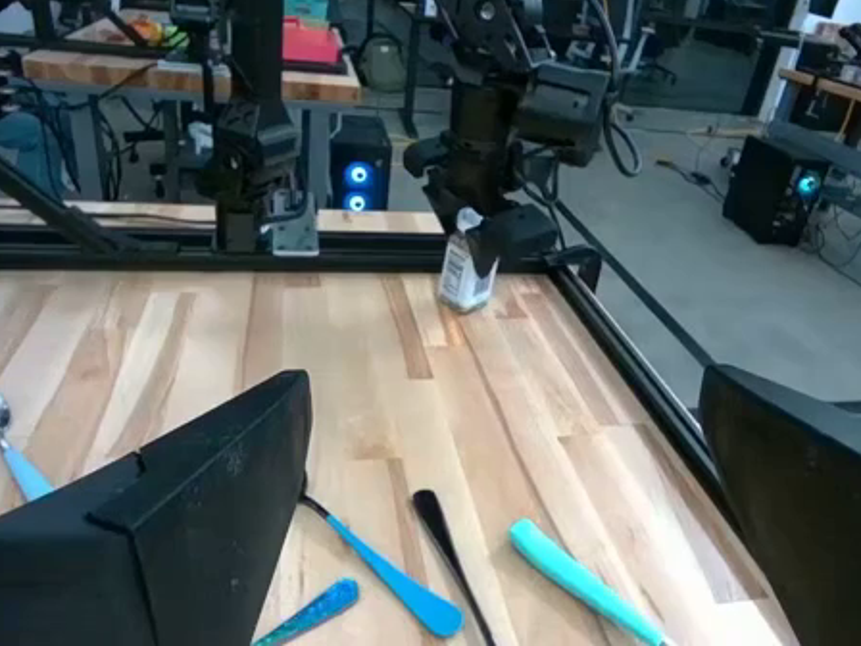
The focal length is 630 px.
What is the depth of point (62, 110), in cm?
156.7
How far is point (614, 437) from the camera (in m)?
0.527
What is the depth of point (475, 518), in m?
0.434
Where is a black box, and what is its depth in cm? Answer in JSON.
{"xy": [779, 177], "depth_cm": 332.6}
